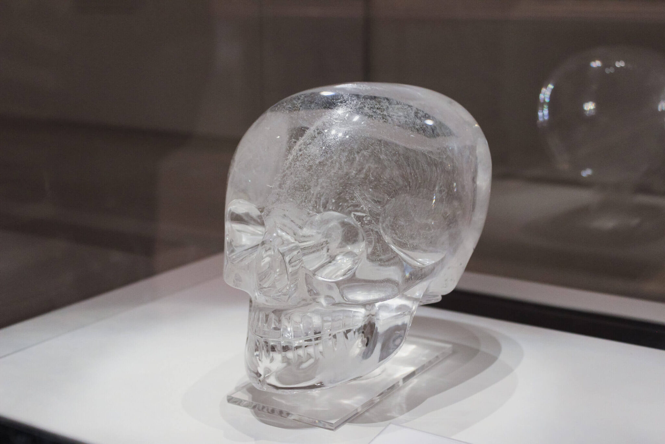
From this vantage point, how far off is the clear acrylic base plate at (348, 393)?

Around 601 mm.

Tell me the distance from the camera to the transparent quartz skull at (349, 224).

Around 560 mm.

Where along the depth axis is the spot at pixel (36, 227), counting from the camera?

Around 735 mm.

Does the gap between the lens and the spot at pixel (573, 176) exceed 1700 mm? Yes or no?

No.

